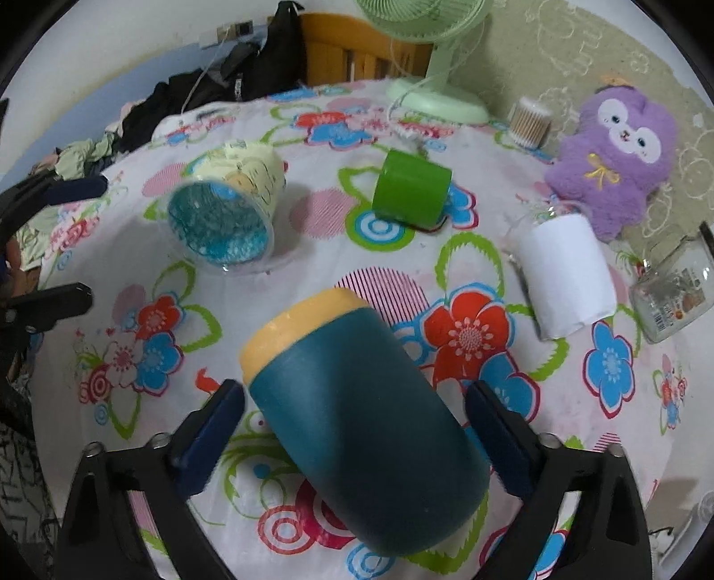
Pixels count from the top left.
Prompt: Looking at this photo, what's the depth of the flowered tablecloth at x=313, y=268, in inches? Leave out the unit.
Response: 7.0

Prompt: At what distance from the camera does the cream patterned cup at x=228, y=210 appear, in inches? Leave out the unit.
Response: 7.4

Prompt: Is it the small green cup at x=411, y=188 or the white cup at x=565, y=277 that's closer to the camera?
Response: white cup

Prompt: what's the real distance the spot at x=503, y=412 to the spot at x=567, y=393
[inches] Leave out the unit.
Response: 4.6

Prompt: How far is the flowered tablecloth at x=313, y=268 to the small green cup at x=411, y=188, in inches? Leave out the unit.
Response: 3.3

Prompt: Find the depth of the spot at x=181, y=144. [inches] Leave out the unit.
Response: 10.1

Prompt: From where this photo was taken, how far away is the spot at x=552, y=196, in inches? Leave out the unit.
Response: 9.8

Prompt: Estimate depth: the spot at x=483, y=423. [inches] Leave out the unit.
Response: 3.7

